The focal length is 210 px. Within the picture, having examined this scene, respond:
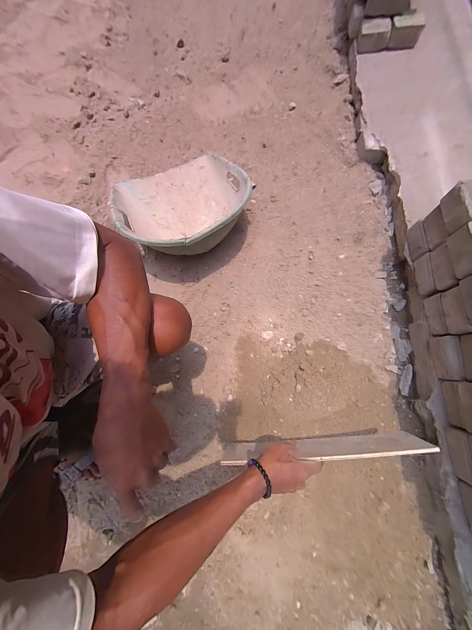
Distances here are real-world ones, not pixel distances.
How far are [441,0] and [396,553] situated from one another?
5.839 feet

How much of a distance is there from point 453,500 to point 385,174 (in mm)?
952

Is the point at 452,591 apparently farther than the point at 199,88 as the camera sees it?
No

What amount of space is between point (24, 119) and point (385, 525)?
1679mm

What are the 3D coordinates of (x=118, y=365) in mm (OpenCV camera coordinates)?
(-137, 59, 248)

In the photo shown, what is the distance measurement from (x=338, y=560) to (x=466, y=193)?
86.0 cm

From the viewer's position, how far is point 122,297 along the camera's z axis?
27.6 cm

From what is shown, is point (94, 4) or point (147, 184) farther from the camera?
point (94, 4)

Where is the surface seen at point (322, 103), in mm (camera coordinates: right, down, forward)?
(353, -859, 867)

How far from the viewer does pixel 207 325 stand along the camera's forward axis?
651 millimetres

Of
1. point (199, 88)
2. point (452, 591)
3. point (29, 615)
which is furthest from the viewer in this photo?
point (199, 88)

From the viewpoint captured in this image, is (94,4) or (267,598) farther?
(94,4)

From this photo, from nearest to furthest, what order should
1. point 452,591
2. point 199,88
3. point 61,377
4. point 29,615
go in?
1. point 29,615
2. point 61,377
3. point 452,591
4. point 199,88

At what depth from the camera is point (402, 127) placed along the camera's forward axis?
2.459ft

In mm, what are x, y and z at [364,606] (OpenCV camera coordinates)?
(285, 646, 474)

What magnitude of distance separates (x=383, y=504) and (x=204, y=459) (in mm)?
441

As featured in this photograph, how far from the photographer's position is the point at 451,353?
506 millimetres

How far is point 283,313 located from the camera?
666 millimetres

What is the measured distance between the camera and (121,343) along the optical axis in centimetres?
25.7

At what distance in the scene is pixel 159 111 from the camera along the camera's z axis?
0.827 meters

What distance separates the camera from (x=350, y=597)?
0.476 m

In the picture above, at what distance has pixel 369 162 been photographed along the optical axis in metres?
0.789

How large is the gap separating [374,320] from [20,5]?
1.868 m
